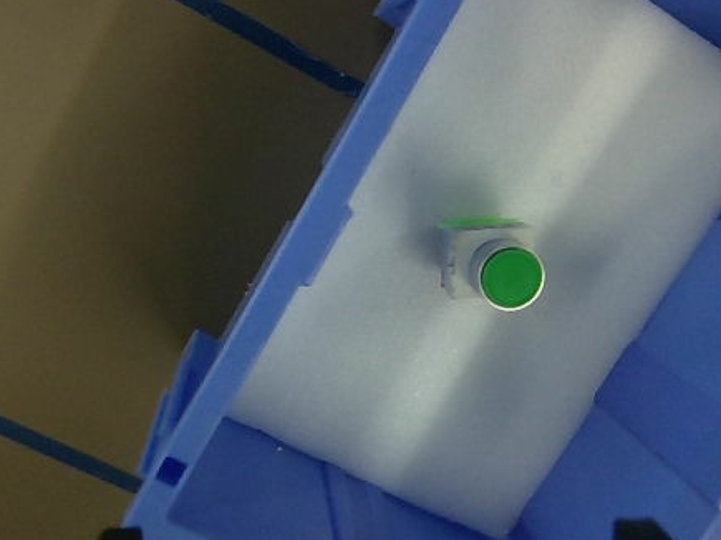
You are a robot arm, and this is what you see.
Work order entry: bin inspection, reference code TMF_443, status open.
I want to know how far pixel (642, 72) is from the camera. That's 38 cm.
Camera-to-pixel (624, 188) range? 40 cm or so.
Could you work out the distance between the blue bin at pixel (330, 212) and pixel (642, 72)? It's about 21 cm.
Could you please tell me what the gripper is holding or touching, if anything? Nothing that can be seen.
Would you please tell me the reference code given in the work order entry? The reference code is TMF_443.
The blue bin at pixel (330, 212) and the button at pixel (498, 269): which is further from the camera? The button is the farther one.
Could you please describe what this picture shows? A blue plastic bin, seen from above, has a white foam-like sheet inside it with a small white object topped by a round green disc standing on the sheet.
